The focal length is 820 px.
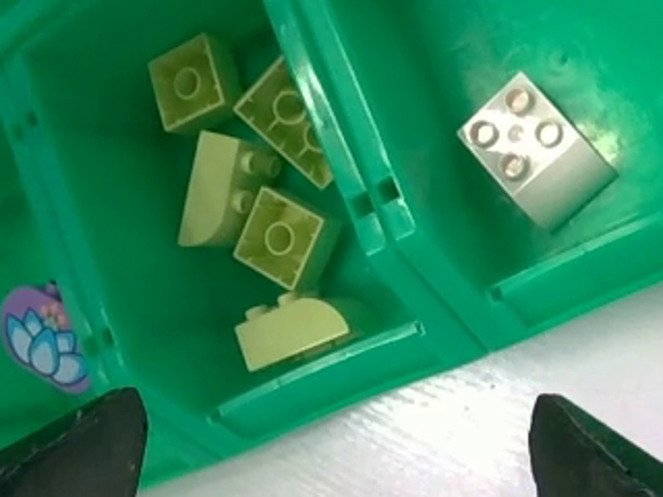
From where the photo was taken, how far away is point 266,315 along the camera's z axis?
1.047 feet

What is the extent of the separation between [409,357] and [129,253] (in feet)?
0.384

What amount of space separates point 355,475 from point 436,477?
0.119ft

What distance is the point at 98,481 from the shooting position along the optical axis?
12.7 centimetres

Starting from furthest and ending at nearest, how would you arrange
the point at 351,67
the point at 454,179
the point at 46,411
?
the point at 46,411, the point at 454,179, the point at 351,67

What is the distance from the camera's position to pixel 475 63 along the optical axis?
0.315m

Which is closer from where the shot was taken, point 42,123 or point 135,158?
point 42,123

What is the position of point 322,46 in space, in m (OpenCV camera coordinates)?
(-0.003, -0.063, 0.260)

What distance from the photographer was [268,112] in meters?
0.329

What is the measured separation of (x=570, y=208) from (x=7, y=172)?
27.0 cm

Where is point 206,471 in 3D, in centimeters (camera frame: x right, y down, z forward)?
(-5.8, 10.4, 37.4)

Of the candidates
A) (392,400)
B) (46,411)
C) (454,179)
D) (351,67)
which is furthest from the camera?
(46,411)

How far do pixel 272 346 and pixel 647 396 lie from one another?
0.141m

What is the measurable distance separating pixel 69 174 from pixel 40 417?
5.85 inches

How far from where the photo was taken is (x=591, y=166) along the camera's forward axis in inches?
11.08

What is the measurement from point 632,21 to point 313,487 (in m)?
0.225

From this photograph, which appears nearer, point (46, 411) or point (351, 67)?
point (351, 67)

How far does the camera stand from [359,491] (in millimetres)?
338

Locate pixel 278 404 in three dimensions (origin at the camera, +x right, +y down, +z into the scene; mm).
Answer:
(-20, 60, 307)

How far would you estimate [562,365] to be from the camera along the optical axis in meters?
0.301

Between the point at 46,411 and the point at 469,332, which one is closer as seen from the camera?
the point at 469,332

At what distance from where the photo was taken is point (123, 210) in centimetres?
32.8

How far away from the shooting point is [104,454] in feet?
0.427
